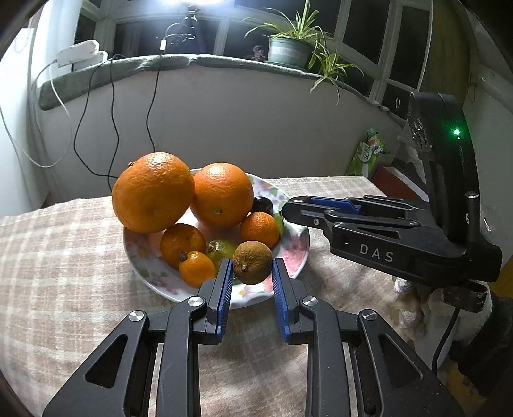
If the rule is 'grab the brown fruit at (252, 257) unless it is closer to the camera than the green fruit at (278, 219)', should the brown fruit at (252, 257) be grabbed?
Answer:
no
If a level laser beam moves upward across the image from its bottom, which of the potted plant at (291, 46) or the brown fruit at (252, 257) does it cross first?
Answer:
the brown fruit
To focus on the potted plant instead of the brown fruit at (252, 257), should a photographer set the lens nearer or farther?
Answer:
farther
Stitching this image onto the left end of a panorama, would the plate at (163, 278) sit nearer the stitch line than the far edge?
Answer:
no
